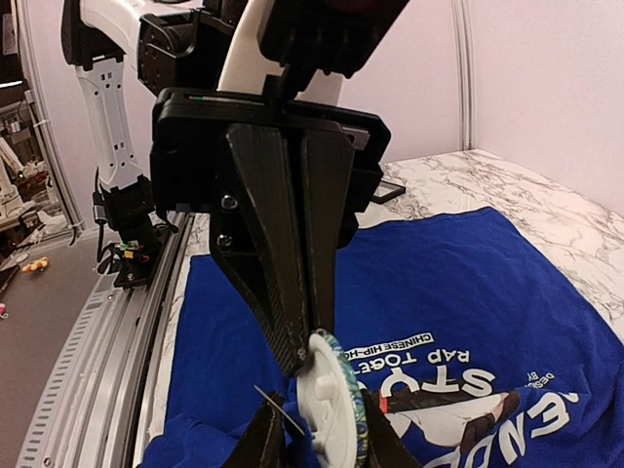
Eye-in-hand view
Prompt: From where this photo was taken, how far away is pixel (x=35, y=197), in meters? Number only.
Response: 0.975

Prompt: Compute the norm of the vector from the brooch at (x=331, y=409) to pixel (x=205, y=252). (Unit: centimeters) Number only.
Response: 45.1

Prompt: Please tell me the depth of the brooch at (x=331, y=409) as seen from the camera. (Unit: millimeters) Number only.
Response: 73

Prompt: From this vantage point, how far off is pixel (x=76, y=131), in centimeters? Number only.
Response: 59.9

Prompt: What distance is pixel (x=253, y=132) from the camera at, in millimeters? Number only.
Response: 105

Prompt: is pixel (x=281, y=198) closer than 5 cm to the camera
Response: Nope

